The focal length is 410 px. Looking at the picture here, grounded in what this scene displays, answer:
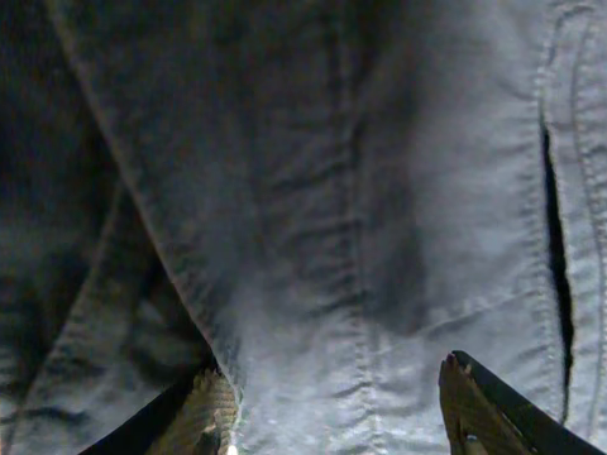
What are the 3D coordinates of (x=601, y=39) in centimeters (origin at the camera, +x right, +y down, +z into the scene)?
(8.0, -5.0, 10.3)

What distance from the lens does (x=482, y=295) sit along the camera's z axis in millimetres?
117

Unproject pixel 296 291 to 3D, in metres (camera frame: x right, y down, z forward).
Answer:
(-0.002, 0.016, 0.105)

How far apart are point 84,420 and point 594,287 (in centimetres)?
14.7

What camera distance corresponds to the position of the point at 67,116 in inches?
3.42

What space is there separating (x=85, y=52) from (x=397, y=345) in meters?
0.101

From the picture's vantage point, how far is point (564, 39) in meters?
0.101

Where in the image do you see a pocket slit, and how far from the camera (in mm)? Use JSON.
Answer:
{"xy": [554, 240], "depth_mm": 116}

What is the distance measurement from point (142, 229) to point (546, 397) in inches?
5.32

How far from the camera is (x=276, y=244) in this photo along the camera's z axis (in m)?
0.102

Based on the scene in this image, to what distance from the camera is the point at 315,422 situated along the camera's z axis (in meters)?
0.116

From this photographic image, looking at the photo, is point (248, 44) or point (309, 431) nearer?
point (248, 44)

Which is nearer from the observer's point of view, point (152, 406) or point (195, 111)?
point (152, 406)

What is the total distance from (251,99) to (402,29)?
0.126 feet

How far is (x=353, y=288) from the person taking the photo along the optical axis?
108 millimetres

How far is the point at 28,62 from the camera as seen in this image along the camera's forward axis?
0.270 feet

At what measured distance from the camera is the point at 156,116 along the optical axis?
0.295 feet

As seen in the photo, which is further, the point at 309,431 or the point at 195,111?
the point at 309,431
